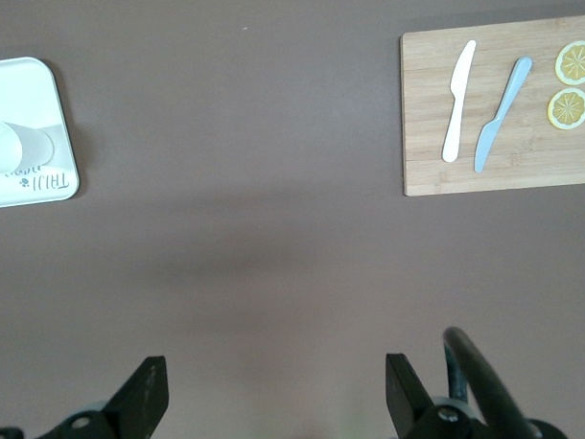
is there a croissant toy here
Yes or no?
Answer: No.
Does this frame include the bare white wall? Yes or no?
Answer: No.
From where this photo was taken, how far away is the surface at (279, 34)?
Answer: ~55.5 centimeters.
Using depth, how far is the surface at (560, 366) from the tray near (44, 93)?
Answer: ~97.6 centimeters.
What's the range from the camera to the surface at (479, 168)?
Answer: ~56.6 centimeters.
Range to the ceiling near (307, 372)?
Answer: This photo doesn't show any ceiling.
